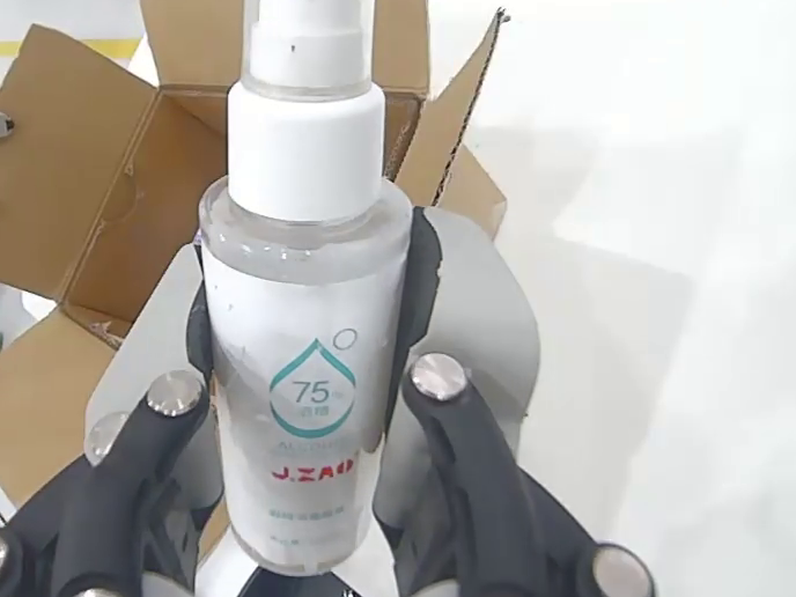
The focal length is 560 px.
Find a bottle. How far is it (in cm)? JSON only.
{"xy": [304, 235], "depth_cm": 9.8}
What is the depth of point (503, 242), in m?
0.453
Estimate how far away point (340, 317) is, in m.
0.102
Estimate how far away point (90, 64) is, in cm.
49.5
